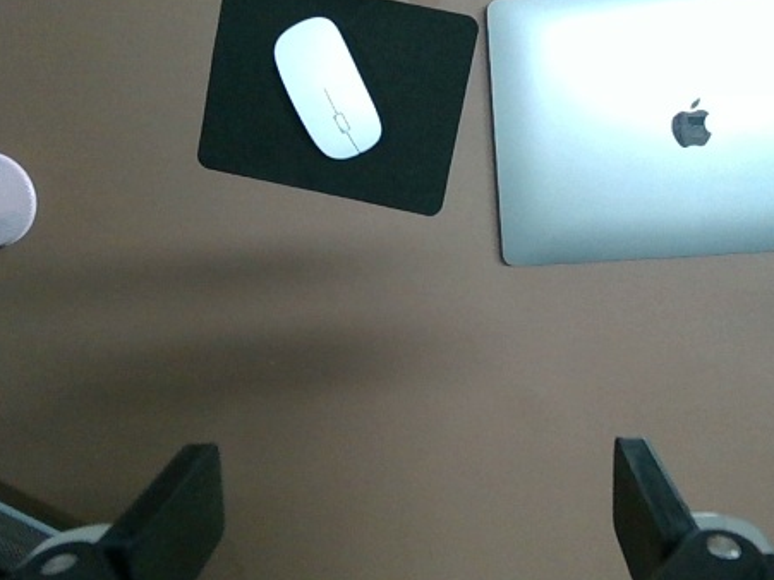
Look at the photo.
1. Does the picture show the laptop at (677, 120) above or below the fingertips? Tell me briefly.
In the picture, the laptop at (677, 120) is above the fingertips.
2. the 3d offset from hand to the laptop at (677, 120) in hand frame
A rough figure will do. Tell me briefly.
7 inches to the right, 4 inches up and 14 inches forward.
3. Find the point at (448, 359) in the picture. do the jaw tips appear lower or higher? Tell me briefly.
The jaw tips are lower in the picture.
